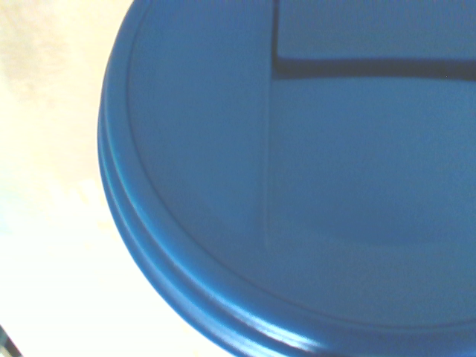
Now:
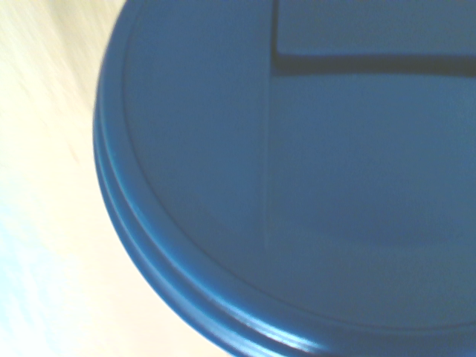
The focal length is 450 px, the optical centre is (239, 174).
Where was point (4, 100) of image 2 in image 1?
[88, 95]
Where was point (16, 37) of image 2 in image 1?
[102, 27]
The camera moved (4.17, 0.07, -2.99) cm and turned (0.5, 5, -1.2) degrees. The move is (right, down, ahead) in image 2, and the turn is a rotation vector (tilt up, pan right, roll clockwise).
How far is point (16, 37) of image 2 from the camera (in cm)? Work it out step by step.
In image 1: (102, 27)
Lens distortion: small
With the camera's turn undone = (102, 27) rotated by (-0.5, -5, 1.2) degrees = (61, 24)
Disparity in x = 61 - 16 = 45 px
Pixels from centre = 61 - 239 = -178 px
Depth = (focal length * move right - pixels from centre * move ahead) / disparity = (450 * 4.17 - (-178) * (-2.99)) / 45 = (1876.5 - 532.22) / 45 = 1344.28 / 45 = 29.9 cm
